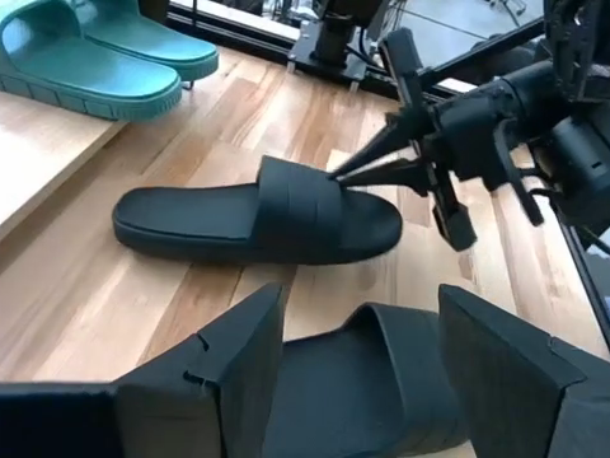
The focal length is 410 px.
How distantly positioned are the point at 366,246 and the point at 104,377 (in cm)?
22.1

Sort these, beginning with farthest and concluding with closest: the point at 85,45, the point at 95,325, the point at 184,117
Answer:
1. the point at 184,117
2. the point at 85,45
3. the point at 95,325

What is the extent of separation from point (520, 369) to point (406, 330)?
23.2cm

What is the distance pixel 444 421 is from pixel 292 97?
1.697ft

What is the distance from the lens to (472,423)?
81 millimetres

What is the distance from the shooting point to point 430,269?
0.433m

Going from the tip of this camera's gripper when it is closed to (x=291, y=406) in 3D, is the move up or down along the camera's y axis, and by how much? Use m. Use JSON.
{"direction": "down", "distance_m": 0.100}

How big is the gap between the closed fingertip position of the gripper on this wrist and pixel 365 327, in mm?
218

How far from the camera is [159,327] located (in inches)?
12.93

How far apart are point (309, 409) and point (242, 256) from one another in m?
0.139

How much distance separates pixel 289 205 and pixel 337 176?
0.060m

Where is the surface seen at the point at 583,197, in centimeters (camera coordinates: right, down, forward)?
(19.4, -2.2, 27.3)

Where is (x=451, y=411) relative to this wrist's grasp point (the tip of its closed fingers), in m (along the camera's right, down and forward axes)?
(0.080, 0.100, 0.155)

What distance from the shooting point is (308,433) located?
10.56 inches

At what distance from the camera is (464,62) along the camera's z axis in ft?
2.117

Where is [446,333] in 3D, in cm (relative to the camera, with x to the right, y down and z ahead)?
(3.3, 2.4, 9.3)

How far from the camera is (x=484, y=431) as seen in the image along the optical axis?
0.076 m

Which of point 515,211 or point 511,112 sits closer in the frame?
point 511,112

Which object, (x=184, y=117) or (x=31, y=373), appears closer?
(x=31, y=373)

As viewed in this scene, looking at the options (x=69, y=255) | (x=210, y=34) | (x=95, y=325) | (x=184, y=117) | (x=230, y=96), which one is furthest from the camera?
(x=210, y=34)

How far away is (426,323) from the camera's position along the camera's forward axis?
30.3 centimetres

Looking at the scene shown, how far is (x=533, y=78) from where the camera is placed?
0.988 feet

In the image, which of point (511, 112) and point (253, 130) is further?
point (253, 130)

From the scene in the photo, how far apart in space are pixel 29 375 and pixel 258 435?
27.6 centimetres

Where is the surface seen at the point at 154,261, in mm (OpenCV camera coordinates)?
(-132, 29, 369)

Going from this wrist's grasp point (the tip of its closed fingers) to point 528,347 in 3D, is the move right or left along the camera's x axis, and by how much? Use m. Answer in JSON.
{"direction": "right", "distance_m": 0.021}

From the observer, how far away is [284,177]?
34.9 cm
